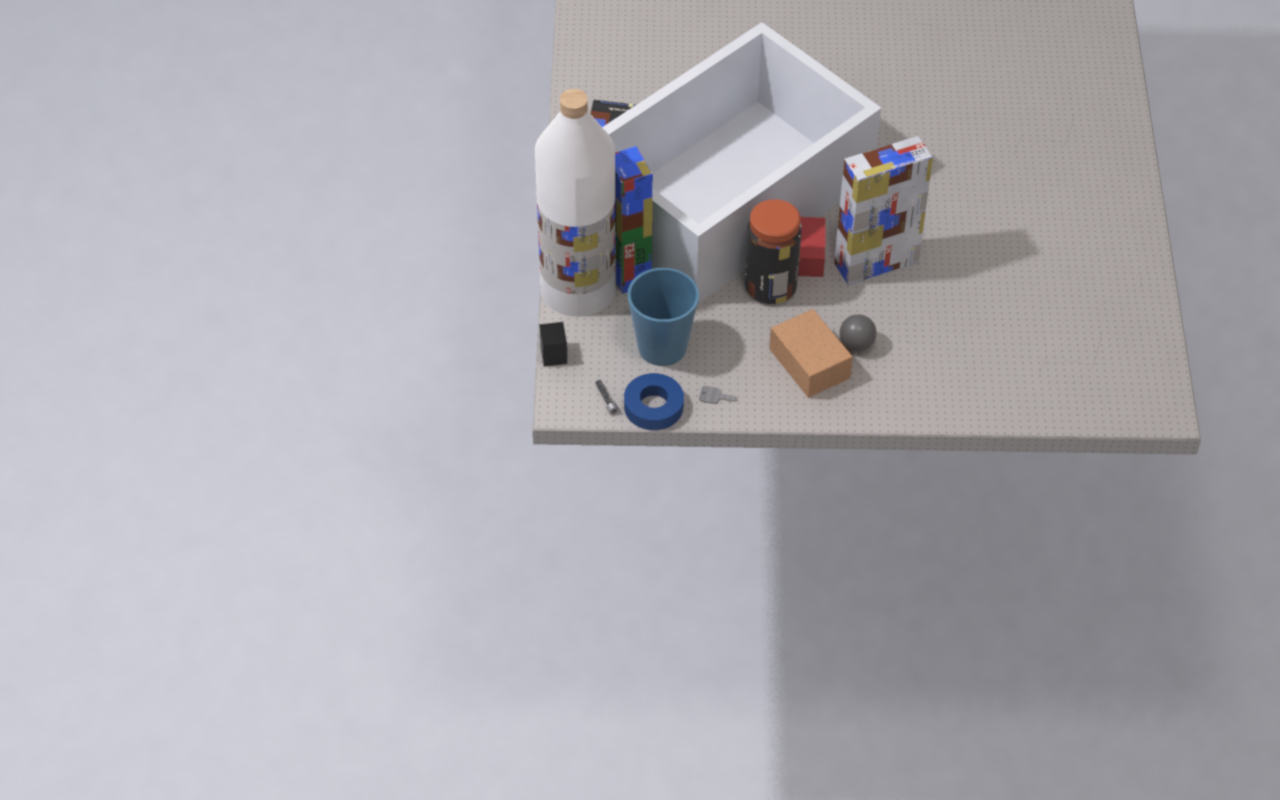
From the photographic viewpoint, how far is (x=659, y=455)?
3.746 meters

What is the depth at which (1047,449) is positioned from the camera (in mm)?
2852

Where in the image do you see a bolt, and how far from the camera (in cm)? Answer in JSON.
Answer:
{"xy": [607, 398], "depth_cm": 285.4}

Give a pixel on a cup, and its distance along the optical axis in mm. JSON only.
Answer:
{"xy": [663, 314], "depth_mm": 2910}

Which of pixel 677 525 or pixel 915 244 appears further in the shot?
pixel 677 525

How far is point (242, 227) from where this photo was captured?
158.49 inches

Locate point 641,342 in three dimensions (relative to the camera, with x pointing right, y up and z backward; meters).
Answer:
(0.002, 0.065, -2.873)

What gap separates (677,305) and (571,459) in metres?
0.881

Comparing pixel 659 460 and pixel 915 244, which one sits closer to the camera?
pixel 915 244

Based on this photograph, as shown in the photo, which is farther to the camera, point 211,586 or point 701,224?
point 211,586

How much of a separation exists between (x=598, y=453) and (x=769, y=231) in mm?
950

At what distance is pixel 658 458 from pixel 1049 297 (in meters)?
0.924

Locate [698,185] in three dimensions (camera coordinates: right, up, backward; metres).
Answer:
(0.071, 0.260, -3.068)

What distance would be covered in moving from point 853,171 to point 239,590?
1.223m

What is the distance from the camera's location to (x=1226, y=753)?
3434 millimetres

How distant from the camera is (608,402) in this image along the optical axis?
9.354ft

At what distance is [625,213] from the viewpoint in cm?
285.6

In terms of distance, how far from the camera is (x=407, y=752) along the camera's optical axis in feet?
11.252

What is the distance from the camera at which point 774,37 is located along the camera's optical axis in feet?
10.044
